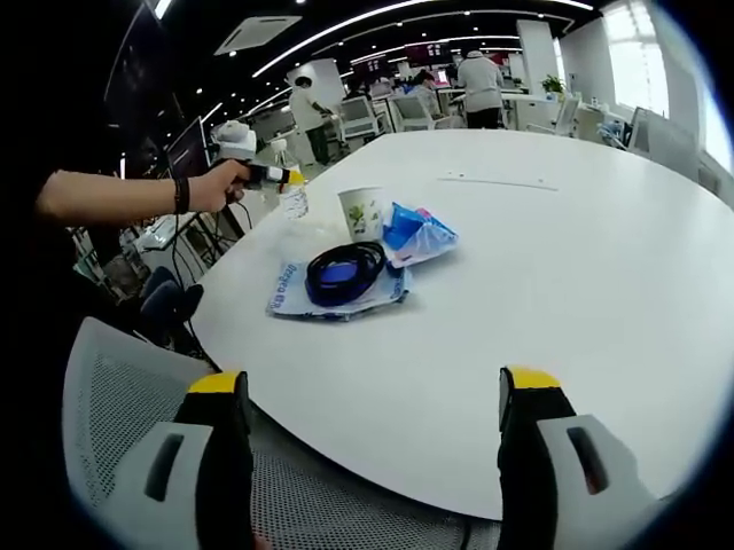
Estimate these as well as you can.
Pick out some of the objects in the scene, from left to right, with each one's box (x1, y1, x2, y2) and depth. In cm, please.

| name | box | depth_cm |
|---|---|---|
| black wristband | [174, 178, 190, 214] | 26.3 |
| blue white plastic packet | [266, 262, 412, 321] | 34.2 |
| clear plastic bottle | [272, 140, 309, 219] | 44.3 |
| coiled black cable | [305, 242, 386, 307] | 34.2 |
| white paper cup | [338, 188, 383, 242] | 34.4 |
| gray mesh chair | [339, 96, 384, 141] | 251.5 |
| blue white plastic packet | [383, 203, 458, 268] | 29.5 |
| gray mesh chair | [391, 95, 451, 132] | 211.3 |

